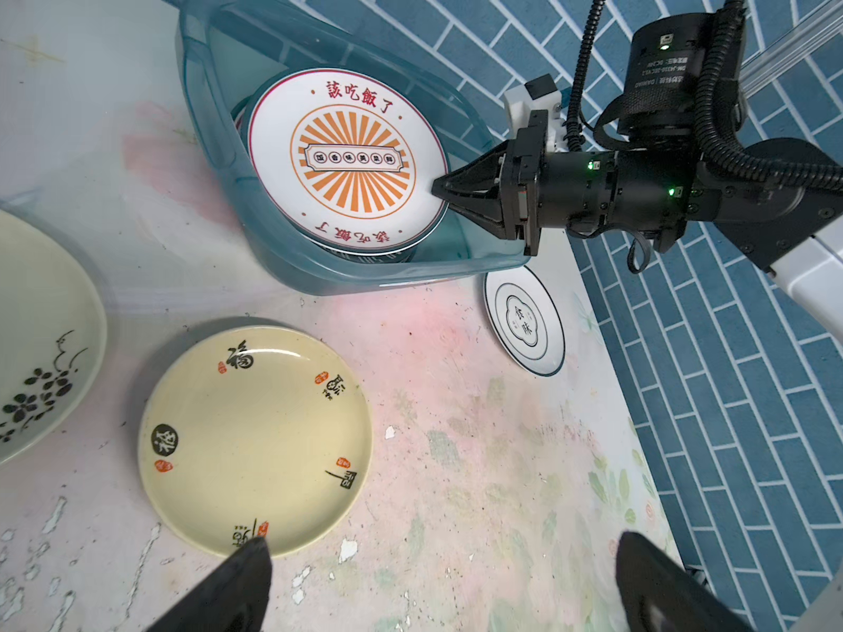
**Question:** Estimate the distance from the fingertips to the pale yellow plate at (257, 417).
**Answer:** 215 mm

